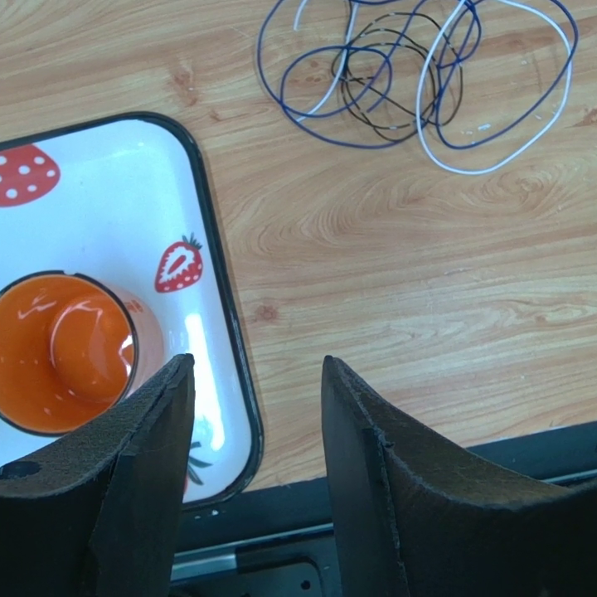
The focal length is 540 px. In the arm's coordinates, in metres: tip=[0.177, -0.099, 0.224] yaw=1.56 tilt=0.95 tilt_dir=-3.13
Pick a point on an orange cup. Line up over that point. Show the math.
Orange cup: pixel (66, 342)
Where the gripper would land: (269, 356)
Gap right in the picture ≈ -0.136 m
Gap up in the picture ≈ 0.007 m
Picture right, in the arm's axes = (cos(yaw), sin(yaw)) = (cos(1.56), sin(1.56)) = (0.011, 1.000)
Picture up, in the arm's axes = (-sin(yaw), cos(yaw)) = (-1.000, 0.011)
Move = gap right × picture right + gap up × picture up = -0.136 × (0.011, 1.000) + 0.007 × (-1.000, 0.011) = (-0.008, -0.136) m
New position = tip + move = (0.177, -0.099) + (-0.008, -0.136) = (0.169, -0.235) m
Distance to move = √((-0.008)² + (-0.136)²) = 0.136 m
Lined up before moving (within 0.02 m)? 0.136 ≥ 0.02, so no
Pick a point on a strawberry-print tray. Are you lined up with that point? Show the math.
Strawberry-print tray: pixel (81, 200)
Where the gripper would land: (269, 356)
Gap right in the picture ≈ -0.131 m
Gap up in the picture ≈ 0.105 m
Picture right, in the arm's axes = (cos(yaw), sin(yaw)) = (cos(1.56), sin(1.56)) = (0.011, 1.000)
Picture up, in the arm's axes = (-sin(yaw), cos(yaw)) = (-1.000, 0.011)
Move = gap right × picture right + gap up × picture up = -0.131 × (0.011, 1.000) + 0.105 × (-1.000, 0.011) = (-0.106, -0.130) m
New position = tip + move = (0.177, -0.099) + (-0.106, -0.130) = (0.071, -0.229) m
Distance to move = √((-0.106)² + (-0.130)²) = 0.168 m
Lined up (within 0.02 m)? 0.168 ≥ 0.02, so no
